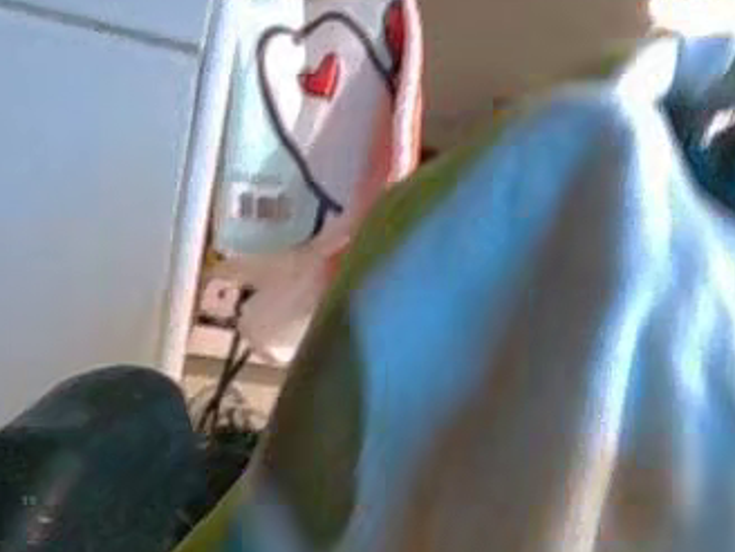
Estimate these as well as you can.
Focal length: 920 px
Camera distance of pixel (x=59, y=115)? (in cm) Round it. Just the number.
33
How far away from the viewer does pixel (x=97, y=227) sit? (in cm) Round it. Just the number.
33
Find the depth of pixel (x=117, y=443). (in cm) Round it. Just the number.
8
Measure the straight-line distance from pixel (x=178, y=81) to pixel (x=59, y=115). (in cm) Round it. Just the number.
4
